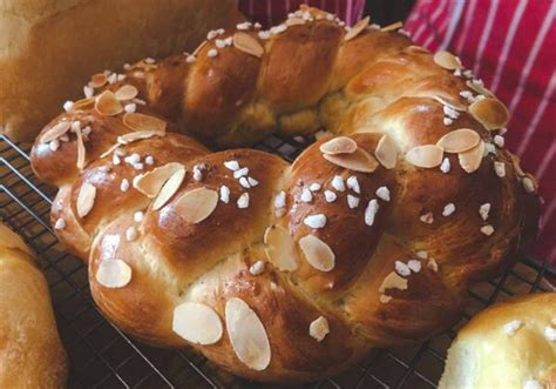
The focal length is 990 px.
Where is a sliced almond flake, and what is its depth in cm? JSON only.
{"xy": [246, 335], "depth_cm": 33.4}
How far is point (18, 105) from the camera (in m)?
0.441
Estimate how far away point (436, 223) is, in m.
0.353
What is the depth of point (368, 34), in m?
0.440
